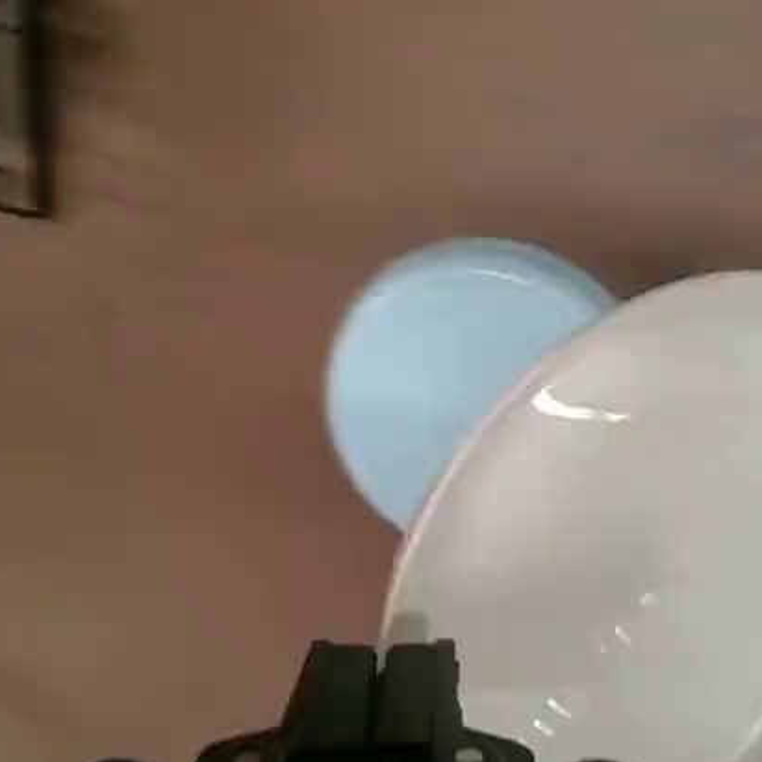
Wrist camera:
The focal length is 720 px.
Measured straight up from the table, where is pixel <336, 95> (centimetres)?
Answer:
About 0.0 cm
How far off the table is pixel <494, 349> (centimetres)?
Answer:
About 2.9 cm
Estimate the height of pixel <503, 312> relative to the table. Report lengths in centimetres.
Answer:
About 2.9 cm
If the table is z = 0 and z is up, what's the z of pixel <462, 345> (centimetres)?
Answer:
About 2.9 cm
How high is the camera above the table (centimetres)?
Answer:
About 36.3 cm
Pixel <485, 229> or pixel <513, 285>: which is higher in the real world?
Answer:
Pixel <513, 285>
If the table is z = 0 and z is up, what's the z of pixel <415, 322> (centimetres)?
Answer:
About 2.8 cm
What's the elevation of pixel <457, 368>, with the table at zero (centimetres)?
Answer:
About 2.9 cm
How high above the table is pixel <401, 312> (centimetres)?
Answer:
About 2.8 cm
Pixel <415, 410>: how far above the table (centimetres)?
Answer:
About 3.0 cm
